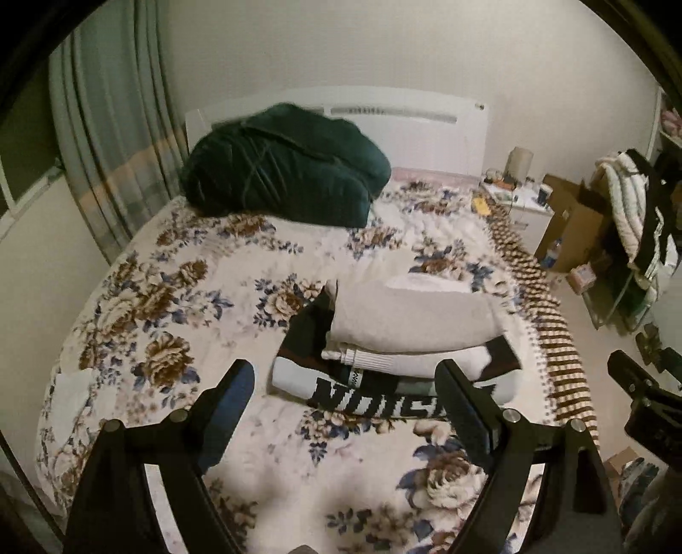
From where the camera sits, does the spot at pixel [513, 388] lie nearer than the floral bedspread at pixel [179, 298]? (Y/N) Y.
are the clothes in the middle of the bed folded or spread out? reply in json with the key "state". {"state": "folded"}
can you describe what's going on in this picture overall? it's a bedroom seen from above the foot of a bed, with dark gripper parts in the foreground. some clothes sit in the middle of the bed and a big dark green bundle rests near the white headboard. there's a curtain on the left, and a small bedside table, a cardboard box and a chair with clothes on it on the right.
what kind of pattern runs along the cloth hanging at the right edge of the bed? it has a brown and cream checked pattern.
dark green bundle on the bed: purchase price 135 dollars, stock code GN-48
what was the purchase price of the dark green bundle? its purchase price was 135 dollars.
